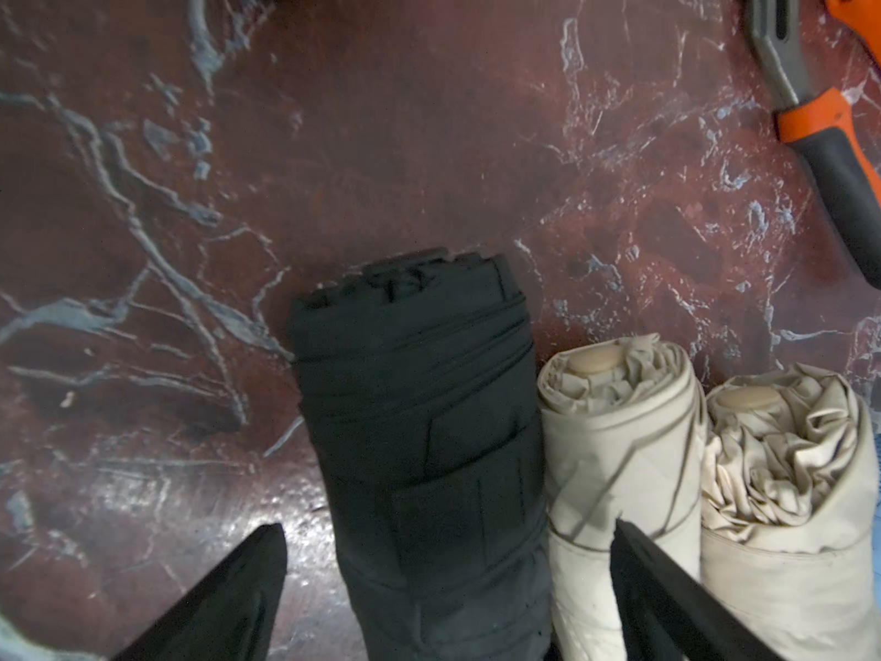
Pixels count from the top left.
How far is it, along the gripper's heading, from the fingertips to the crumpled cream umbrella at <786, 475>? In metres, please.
0.032m

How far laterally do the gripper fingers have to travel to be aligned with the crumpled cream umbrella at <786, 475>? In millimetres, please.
right: 121mm

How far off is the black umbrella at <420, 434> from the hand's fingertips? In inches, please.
1.2in

